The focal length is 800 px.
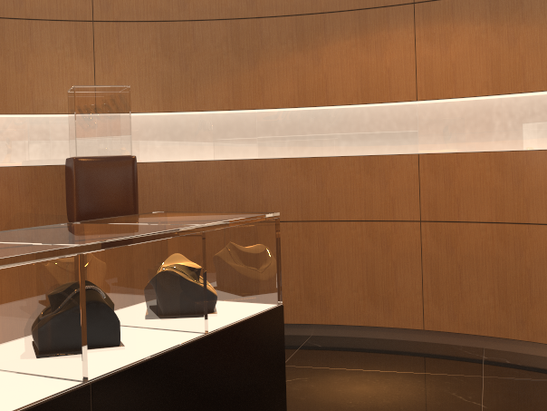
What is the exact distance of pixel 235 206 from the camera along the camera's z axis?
6.59m

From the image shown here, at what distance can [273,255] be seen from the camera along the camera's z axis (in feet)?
10.6

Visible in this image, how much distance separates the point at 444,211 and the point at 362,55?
1.36m

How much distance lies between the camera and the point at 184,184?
655 centimetres

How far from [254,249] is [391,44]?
3611 millimetres

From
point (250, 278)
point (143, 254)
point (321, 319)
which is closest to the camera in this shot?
point (143, 254)

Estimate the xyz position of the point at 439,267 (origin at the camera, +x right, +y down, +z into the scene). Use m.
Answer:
(1.25, 0.46, 6.20)

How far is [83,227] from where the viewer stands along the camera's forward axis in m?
2.76

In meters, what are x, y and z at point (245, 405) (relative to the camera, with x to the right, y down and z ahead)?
(-0.10, 0.73, 3.00)

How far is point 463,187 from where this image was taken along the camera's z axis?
6066 millimetres

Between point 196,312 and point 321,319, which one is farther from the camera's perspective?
point 321,319

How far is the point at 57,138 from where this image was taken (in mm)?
6268

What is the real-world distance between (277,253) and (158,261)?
86 cm

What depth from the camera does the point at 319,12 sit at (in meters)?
6.41

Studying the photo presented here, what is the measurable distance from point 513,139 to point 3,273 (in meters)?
4.63

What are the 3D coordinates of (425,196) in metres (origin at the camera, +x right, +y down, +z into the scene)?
(1.15, -0.07, 6.21)

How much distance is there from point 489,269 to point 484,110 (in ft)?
3.78

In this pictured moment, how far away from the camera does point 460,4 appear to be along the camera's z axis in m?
5.98

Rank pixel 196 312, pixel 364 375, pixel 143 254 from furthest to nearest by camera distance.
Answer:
pixel 364 375
pixel 196 312
pixel 143 254

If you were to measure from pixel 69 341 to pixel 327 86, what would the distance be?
15.2ft

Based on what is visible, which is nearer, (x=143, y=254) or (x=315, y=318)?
(x=143, y=254)

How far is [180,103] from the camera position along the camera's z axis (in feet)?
21.4

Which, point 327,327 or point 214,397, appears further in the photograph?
point 327,327
